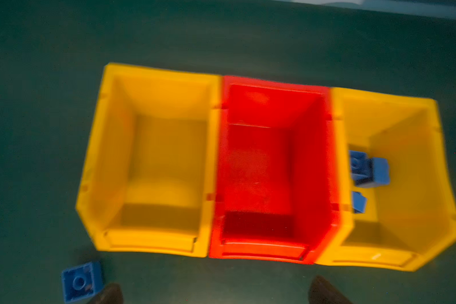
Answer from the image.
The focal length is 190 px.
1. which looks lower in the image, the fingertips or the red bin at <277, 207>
In the image, the fingertips appear lower than the red bin at <277, 207>.
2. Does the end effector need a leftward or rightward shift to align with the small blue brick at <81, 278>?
Looks like left.
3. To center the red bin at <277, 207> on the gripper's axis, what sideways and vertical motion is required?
To line the gripper up with the red bin at <277, 207> in its own frame, it should move 9.0 centimetres right and 6.2 centimetres down.
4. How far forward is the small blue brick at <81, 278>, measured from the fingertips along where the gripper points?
Roughly 8.5 centimetres ahead of the tips.
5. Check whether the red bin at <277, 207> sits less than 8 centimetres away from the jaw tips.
No
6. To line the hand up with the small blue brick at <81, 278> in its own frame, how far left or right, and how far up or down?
The gripper should go 14.3 centimetres left and 10.5 centimetres down.
